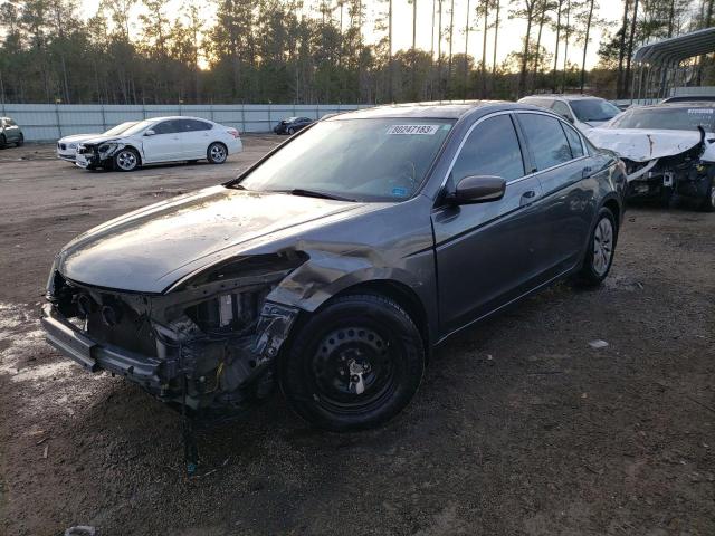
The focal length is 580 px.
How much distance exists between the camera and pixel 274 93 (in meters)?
73.2

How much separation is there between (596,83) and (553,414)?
66566 millimetres

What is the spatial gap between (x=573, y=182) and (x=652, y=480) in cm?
262

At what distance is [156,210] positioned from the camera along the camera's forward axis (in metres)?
3.79

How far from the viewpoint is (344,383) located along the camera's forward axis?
9.75 ft

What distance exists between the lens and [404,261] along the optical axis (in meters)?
3.13

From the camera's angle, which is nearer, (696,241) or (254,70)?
(696,241)

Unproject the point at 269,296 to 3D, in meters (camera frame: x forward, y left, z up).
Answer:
(2.69, 0.41, -0.13)

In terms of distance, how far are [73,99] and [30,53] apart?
30.3 feet

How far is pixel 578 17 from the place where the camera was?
1973 inches

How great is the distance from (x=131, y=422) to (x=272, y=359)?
117 centimetres

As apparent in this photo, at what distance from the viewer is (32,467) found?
2.91 metres

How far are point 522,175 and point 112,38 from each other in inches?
3115

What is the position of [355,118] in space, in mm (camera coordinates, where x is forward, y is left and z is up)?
(4375, 13, 1130)

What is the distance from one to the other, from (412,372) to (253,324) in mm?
961

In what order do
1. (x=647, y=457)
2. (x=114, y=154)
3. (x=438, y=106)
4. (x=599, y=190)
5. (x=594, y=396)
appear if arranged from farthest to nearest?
(x=114, y=154)
(x=599, y=190)
(x=438, y=106)
(x=594, y=396)
(x=647, y=457)

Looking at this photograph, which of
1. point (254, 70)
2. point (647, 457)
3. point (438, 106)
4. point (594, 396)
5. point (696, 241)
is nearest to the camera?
point (647, 457)

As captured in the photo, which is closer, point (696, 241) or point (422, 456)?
point (422, 456)

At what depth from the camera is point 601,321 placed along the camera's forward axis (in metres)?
4.69

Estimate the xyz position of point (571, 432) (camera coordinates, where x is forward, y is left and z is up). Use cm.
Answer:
(308, -114, -88)

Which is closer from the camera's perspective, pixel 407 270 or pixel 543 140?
pixel 407 270

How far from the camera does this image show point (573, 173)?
185 inches

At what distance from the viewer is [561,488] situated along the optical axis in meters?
2.64
